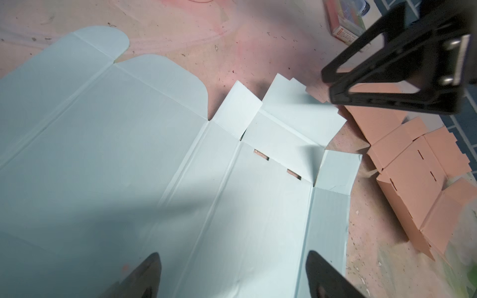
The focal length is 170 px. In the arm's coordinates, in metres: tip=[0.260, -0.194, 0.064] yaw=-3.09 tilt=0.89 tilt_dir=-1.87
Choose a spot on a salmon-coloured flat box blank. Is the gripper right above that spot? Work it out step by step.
Salmon-coloured flat box blank: pixel (413, 175)
Where the gripper would land: (205, 250)
Error right in the picture ≈ 0.379 m
Error up in the picture ≈ 0.098 m
Picture right, in the arm's axes = (cos(yaw), sin(yaw)) = (cos(-3.09), sin(-3.09)) = (-0.999, -0.052)
Picture up, in the arm's axes = (-sin(yaw), cos(yaw)) = (0.052, -0.999)
Move = error right * picture right + error up * picture up = 0.379 * (-0.999, -0.052) + 0.098 * (0.052, -0.999) = (-0.374, -0.118) m
Target = tip + move = (0.260, -0.194) + (-0.374, -0.118) = (-0.114, -0.312) m
Length of the move = sqrt((-0.374)^2 + (-0.118)^2) = 0.392 m
Lined up (within 0.02 m)? 0.392 >= 0.02, so no
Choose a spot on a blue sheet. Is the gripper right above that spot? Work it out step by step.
Blue sheet: pixel (154, 155)
Where the gripper would land: (205, 250)
Error right in the picture ≈ -0.050 m
Error up in the picture ≈ 0.075 m
Picture right, in the arm's axes = (cos(yaw), sin(yaw)) = (cos(-3.09), sin(-3.09)) = (-0.999, -0.052)
Picture up, in the arm's axes = (-sin(yaw), cos(yaw)) = (0.052, -0.999)
Move = error right * picture right + error up * picture up = -0.050 * (-0.999, -0.052) + 0.075 * (0.052, -0.999) = (0.054, -0.072) m
Target = tip + move = (0.260, -0.194) + (0.054, -0.072) = (0.314, -0.266) m
Length of the move = sqrt(0.054^2 + (-0.072)^2) = 0.090 m
Lined up (within 0.02 m)? 0.090 >= 0.02, so no
